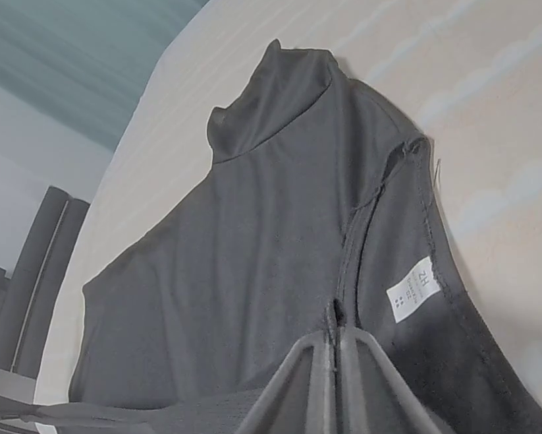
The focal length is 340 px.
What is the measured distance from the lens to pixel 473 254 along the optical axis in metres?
0.147

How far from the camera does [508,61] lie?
159mm

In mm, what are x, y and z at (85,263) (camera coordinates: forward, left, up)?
(757, 425, -115)

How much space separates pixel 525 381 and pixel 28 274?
2.430m

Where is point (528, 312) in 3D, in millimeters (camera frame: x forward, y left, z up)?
(119, -106, -45)

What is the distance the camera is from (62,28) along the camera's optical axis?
5.477 feet

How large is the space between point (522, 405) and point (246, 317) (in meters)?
0.187

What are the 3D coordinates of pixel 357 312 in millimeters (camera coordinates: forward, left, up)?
(183, -46, -53)

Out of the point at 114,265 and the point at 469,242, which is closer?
the point at 469,242

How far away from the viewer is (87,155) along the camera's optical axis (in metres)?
2.420

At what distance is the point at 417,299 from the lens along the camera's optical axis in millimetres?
157

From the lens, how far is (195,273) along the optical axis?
0.335 meters

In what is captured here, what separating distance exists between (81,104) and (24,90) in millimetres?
444

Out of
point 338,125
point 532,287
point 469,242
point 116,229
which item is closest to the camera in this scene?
point 532,287

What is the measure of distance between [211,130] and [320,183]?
0.200 metres

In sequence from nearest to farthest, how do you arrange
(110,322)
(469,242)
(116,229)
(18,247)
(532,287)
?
(532,287) → (469,242) → (110,322) → (116,229) → (18,247)

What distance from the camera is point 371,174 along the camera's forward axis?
211 mm

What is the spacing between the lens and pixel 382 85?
0.239 meters

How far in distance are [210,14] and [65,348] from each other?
1.003 metres

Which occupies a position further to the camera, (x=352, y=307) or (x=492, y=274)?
(x=352, y=307)

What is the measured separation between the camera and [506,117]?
0.153 metres

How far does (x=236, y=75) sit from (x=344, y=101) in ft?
0.981

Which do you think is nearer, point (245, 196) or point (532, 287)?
point (532, 287)
